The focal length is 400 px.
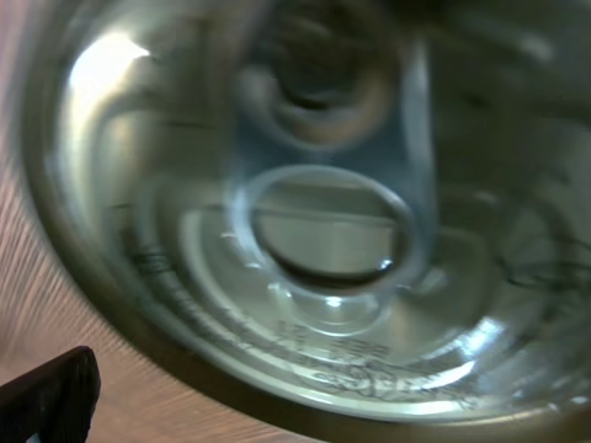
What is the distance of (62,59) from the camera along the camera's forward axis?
7.5 cm

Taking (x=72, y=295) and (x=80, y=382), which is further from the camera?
(x=72, y=295)

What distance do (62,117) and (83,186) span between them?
18 millimetres

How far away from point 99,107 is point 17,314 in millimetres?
119

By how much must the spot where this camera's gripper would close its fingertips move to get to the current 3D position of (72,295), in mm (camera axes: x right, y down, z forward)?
(-74, -10, 37)

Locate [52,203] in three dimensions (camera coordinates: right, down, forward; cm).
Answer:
(-6.3, -0.5, 10.2)

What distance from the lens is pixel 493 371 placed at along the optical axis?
0.092 meters

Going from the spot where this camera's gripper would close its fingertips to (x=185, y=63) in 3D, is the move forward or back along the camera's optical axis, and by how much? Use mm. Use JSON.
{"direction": "back", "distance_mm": 26}

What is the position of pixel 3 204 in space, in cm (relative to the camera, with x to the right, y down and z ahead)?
(-8.2, -0.5, 11.0)

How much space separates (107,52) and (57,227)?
0.191 feet

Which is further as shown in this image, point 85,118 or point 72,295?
point 72,295

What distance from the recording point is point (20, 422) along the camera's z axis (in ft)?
0.223

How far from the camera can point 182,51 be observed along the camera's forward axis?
6.8 cm

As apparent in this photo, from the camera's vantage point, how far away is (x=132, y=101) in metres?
0.077

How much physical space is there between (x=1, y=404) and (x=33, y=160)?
0.056 m

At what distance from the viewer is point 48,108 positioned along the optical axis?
0.083 meters

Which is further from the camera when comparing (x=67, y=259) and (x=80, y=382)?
(x=67, y=259)

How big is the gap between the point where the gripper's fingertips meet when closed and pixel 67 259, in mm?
74

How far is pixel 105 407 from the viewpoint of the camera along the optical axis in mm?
198

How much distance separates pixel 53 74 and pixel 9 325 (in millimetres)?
135

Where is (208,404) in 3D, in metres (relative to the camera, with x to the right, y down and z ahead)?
(-0.035, 0.073, 0.159)

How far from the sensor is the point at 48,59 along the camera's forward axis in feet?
0.247

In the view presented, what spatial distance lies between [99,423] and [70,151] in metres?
0.192

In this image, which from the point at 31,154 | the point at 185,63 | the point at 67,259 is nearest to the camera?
the point at 185,63

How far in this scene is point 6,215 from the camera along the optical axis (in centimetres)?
11.3

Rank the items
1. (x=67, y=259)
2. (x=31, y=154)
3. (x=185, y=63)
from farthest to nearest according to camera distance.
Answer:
(x=67, y=259), (x=31, y=154), (x=185, y=63)
